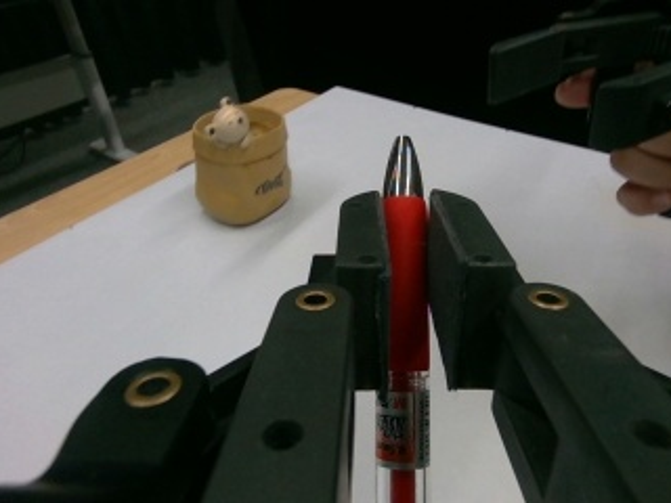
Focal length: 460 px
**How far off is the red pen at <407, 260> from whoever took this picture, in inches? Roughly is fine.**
Roughly 4 in

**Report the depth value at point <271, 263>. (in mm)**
Roughly 364 mm

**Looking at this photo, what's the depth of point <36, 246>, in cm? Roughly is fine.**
Roughly 39 cm

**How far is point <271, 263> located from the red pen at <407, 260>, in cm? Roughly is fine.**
Roughly 28 cm

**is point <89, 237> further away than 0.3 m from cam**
Yep

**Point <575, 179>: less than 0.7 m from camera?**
Yep

